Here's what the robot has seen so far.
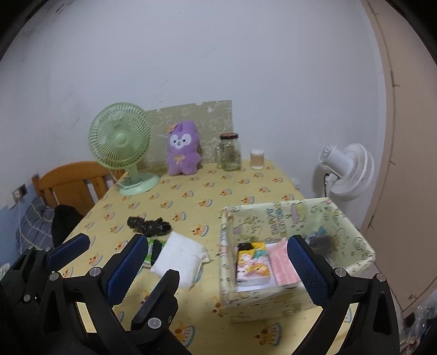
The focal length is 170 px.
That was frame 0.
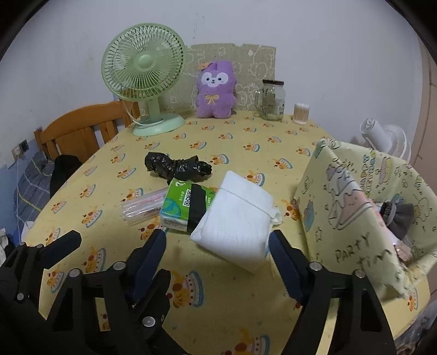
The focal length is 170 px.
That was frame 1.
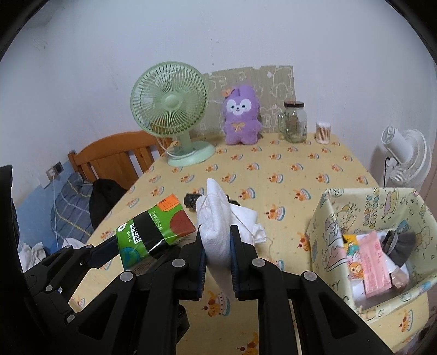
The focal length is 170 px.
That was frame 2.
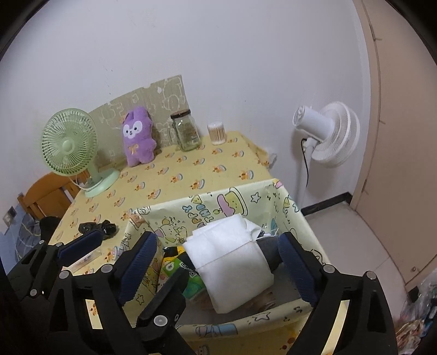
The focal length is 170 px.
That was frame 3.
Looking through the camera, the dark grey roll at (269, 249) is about 174 mm away.
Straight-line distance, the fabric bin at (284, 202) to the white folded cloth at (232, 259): 85 mm.
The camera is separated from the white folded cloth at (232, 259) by 151 mm.
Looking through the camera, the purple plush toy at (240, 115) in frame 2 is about 538 mm away.
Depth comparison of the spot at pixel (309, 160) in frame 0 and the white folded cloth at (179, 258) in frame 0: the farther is the spot at pixel (309, 160) in frame 0.
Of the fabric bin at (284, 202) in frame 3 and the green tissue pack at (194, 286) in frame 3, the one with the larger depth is the fabric bin.
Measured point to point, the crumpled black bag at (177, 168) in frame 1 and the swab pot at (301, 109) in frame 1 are 473 mm apart.
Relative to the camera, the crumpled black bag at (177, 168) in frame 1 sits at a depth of 247 mm.
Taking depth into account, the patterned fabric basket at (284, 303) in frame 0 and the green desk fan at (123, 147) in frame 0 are 541 mm apart.
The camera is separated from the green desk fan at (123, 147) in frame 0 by 453 mm.
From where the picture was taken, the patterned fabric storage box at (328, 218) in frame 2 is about 148 mm away.
